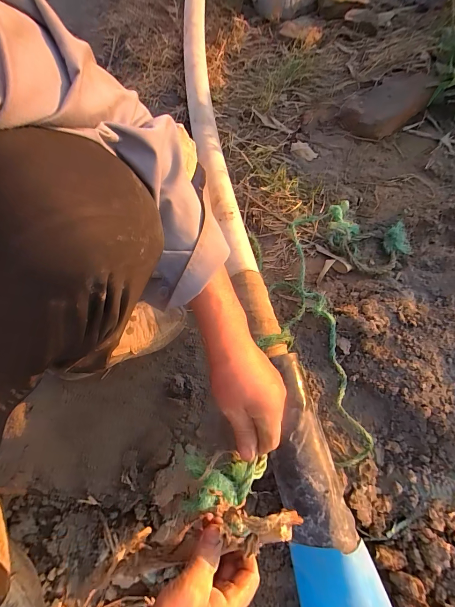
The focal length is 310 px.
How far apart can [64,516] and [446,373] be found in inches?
26.54

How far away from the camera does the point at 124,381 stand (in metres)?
0.56

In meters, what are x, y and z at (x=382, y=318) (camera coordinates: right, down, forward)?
(0.262, 0.025, 0.529)

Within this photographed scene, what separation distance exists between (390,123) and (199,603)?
939 millimetres

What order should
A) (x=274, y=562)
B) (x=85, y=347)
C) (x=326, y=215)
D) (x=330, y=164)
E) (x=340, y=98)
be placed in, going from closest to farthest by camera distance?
(x=85, y=347), (x=274, y=562), (x=326, y=215), (x=330, y=164), (x=340, y=98)

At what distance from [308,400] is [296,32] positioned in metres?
0.99

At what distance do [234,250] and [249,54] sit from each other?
2.282 feet

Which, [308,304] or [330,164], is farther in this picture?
[330,164]

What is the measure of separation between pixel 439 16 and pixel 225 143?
0.78 meters

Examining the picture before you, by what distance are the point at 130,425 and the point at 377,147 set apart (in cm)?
81.6

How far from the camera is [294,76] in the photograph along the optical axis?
832 mm

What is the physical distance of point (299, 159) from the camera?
75.6cm

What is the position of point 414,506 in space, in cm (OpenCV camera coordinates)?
(27.5, 29.7, 45.9)

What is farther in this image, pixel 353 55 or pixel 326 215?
pixel 353 55

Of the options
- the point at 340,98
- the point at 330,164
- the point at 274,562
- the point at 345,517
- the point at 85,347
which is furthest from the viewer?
the point at 340,98

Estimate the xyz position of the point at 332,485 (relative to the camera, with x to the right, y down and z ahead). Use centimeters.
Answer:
(13.3, 23.2, 39.8)

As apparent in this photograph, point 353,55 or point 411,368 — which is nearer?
point 411,368

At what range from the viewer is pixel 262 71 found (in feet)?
2.86

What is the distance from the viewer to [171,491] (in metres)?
0.49

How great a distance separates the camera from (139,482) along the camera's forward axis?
49.4cm

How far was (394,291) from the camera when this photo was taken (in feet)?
1.84

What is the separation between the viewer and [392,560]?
440 mm

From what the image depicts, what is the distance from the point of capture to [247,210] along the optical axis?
70.6 centimetres
